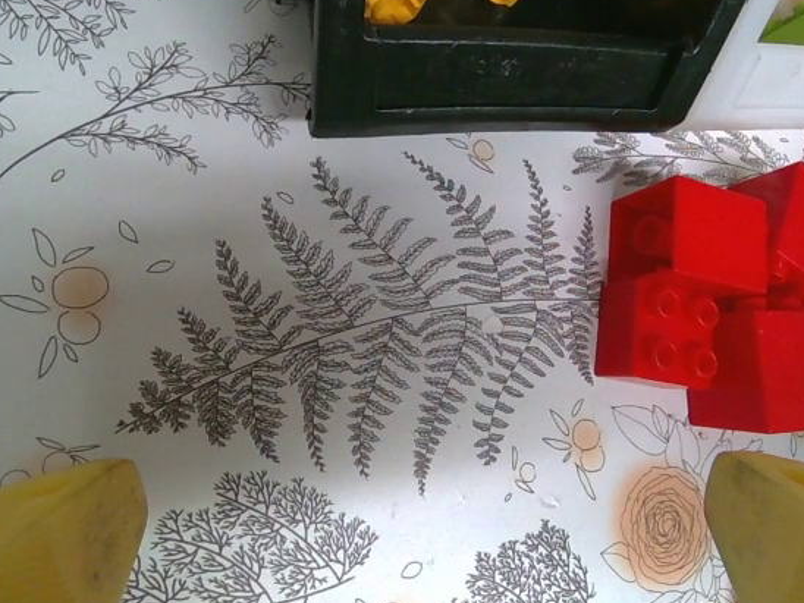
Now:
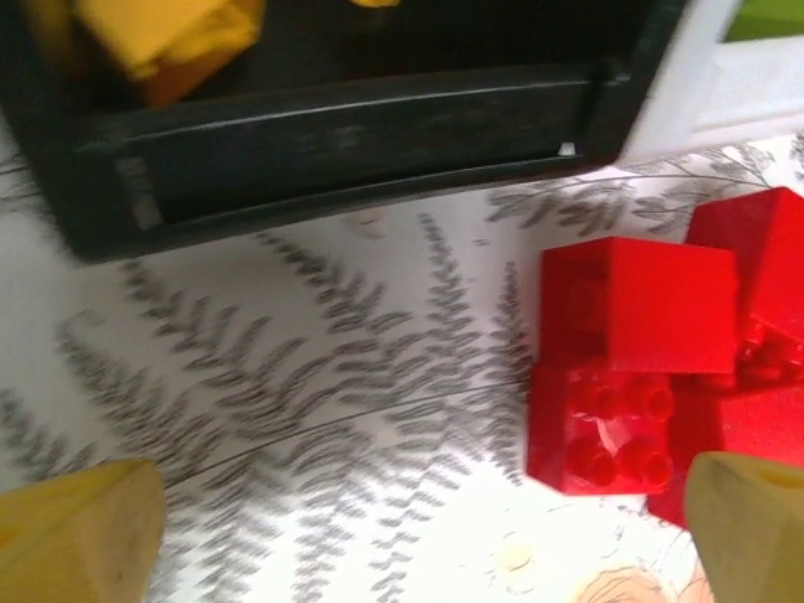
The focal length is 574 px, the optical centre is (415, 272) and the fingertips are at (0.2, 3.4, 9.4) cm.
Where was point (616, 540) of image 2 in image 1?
[665, 442]
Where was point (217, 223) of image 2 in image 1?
[413, 117]
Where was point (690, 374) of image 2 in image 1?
[731, 295]
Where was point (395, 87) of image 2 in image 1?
[540, 37]
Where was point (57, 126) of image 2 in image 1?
[358, 18]
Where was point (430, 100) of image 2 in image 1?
[562, 50]
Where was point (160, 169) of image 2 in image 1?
[393, 67]
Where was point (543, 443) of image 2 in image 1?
[611, 346]
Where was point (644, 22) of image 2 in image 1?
[715, 10]
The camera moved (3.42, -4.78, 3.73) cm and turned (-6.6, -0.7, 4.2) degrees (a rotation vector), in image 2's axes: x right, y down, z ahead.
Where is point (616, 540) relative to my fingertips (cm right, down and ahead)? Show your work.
Same point in image 1: (665, 442)
Lens distortion: small
Without the rotation = (665, 442) rotated by (6.6, 0.7, -4.2) degrees = (676, 355)
Shift in y = 355 − 540 = -185 px
Pixels from centre = 355 − 272 = 83 px
Depth = (focal length × move down − pixels from centre × move ahead) ÷ shift = (574 × (-4.78) − 83 × 3.73) ÷ (-185) = (-2743.72 − 309.59) ÷ (-185) = -3053.31 ÷ (-185) = 16.5 cm
Right of the camera = (x − centre x) × depth ÷ focal length = (616 − 415) × 16.5 ÷ 574 = 5.8 cm
Down from the camera = (y − centre y) × depth ÷ focal length = (540 − 272) × 16.5 ÷ 574 = 7.7 cm
From the fingertips = (right, down, depth) − fingertips = (5.8, 7.7, 16.5) − (0.2, 3.4, 9.4) = (5.6, 4.3, 7.1) cm
Between the fingers? no
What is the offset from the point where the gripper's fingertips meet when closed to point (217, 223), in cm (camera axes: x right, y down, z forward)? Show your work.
Same point in image 1: (413, 117)
Lens distortion: small
Without the rotation = (413, 117) rotated by (6.6, 0.7, -4.2) degrees = (406, 44)
Shift in x = 406 − 217 = 189 px
Pixels from centre = 406 − 415 = -9 px
Depth = (focal length × move right − pixels from centre × move ahead) ÷ shift = (574 × 3.42 − (-9) × 3.73) ÷ 189 = (1963.08 − (-33.57)) ÷ 189 = 1996.65 ÷ 189 = 10.6 cm
Right of the camera = (x − centre x) × depth ÷ focal length = (217 − 415) × 10.6 ÷ 574 = -3.7 cm
Down from the camera = (y − centre y) × depth ÷ focal length = (223 − 272) × 10.6 ÷ 574 = -0.9 cm
From the fingertips = (right, down, depth) − fingertips = (-3.7, -0.9, 10.6) − (0.2, 3.4, 9.4) = (-3.9, -4.3, 1.2) cm
Between the fingers? no
